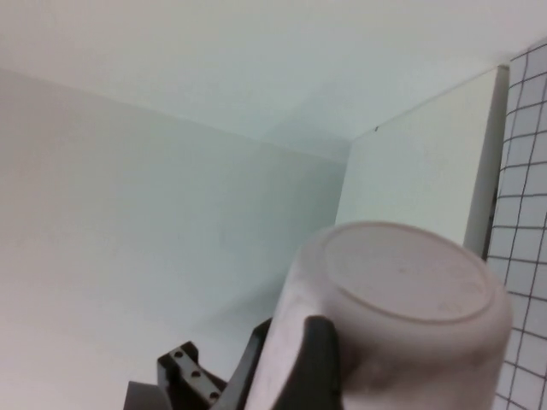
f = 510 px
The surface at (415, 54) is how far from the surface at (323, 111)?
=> 41 cm
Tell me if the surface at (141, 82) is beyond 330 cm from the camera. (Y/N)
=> N
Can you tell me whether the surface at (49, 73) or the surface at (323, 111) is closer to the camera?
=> the surface at (323, 111)
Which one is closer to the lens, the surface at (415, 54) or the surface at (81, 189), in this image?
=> the surface at (415, 54)
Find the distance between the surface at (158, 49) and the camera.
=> 109 cm
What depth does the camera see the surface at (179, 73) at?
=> 121 cm
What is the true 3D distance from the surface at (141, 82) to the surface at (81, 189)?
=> 38 cm
